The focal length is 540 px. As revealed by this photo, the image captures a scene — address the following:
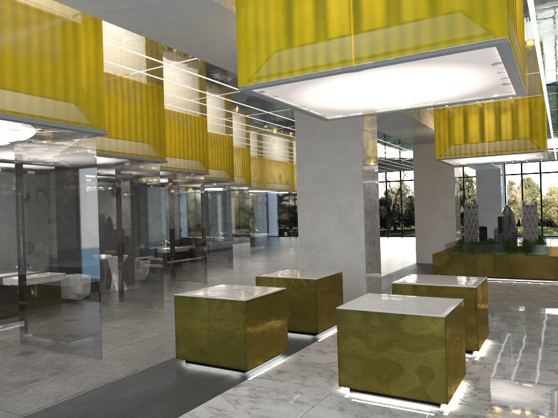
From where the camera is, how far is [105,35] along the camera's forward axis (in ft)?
32.4

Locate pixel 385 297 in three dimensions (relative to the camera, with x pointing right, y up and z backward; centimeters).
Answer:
(150, -130, -866)

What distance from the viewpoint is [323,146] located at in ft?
46.4

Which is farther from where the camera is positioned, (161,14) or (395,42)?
(161,14)

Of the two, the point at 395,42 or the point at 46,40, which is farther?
the point at 46,40

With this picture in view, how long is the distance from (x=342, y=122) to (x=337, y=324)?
7.29 meters

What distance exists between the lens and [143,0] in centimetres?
720

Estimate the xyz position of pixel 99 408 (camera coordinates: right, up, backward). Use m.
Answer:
(-2.23, -2.55, -6.56)

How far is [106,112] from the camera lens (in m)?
12.1

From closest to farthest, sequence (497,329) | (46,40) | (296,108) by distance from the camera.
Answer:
(46,40)
(296,108)
(497,329)

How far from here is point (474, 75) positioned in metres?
7.94

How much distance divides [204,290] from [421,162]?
64.0 ft

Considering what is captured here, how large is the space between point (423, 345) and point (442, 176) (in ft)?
66.5

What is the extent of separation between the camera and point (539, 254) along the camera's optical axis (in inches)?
804

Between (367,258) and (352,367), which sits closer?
(352,367)

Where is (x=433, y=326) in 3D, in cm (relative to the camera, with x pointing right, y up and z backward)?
(178, -142, -723)

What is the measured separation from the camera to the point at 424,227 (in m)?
26.9

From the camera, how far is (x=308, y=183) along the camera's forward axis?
14297mm

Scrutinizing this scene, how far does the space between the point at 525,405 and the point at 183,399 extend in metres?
4.17

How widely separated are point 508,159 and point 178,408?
18.7m

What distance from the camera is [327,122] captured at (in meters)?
14.1

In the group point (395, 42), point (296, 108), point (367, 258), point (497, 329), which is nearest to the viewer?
point (395, 42)

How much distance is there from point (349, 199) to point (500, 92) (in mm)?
5120
